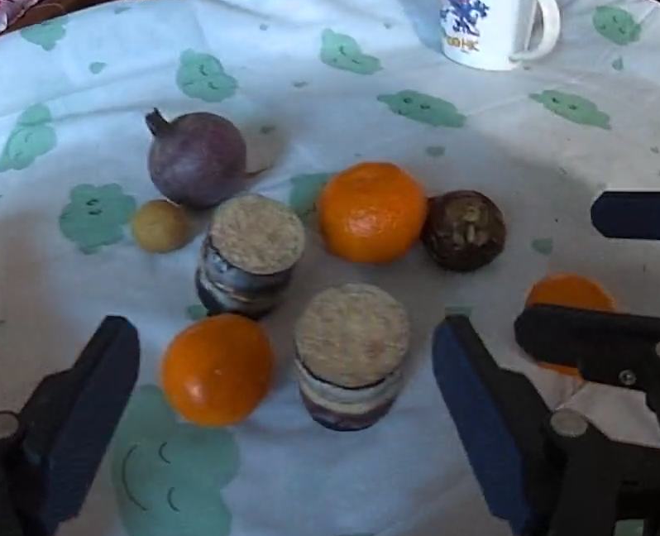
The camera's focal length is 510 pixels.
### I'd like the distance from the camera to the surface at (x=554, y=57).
Depth: 39.7 cm.

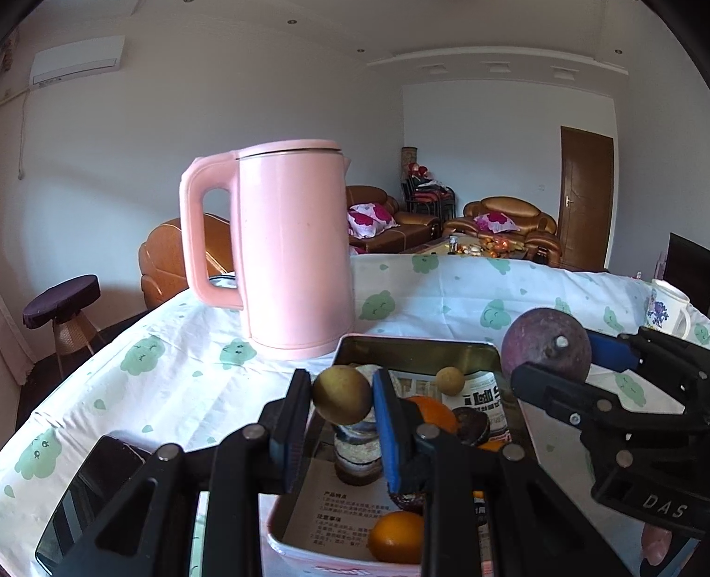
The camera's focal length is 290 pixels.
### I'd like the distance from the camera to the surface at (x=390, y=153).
Depth: 415.4 cm.

